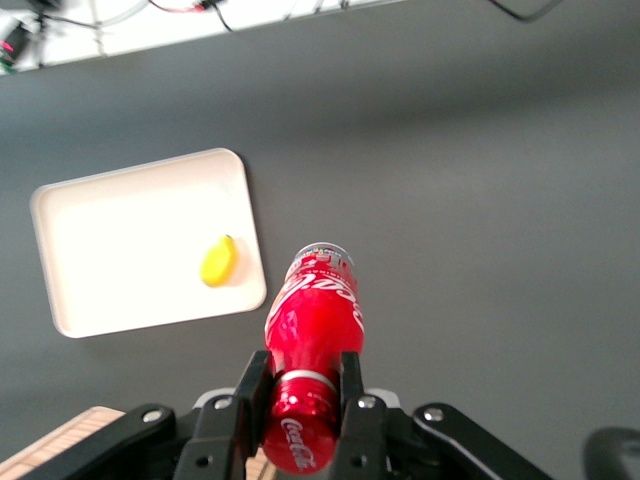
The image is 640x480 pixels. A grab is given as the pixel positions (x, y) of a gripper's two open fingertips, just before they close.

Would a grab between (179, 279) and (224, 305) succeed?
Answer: No

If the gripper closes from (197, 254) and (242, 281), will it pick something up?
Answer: Yes

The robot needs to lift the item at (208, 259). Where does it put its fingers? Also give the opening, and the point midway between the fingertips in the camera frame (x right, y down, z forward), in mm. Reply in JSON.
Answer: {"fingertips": [[204, 251], [242, 270]], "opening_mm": 70, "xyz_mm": [-164, 33, 624]}

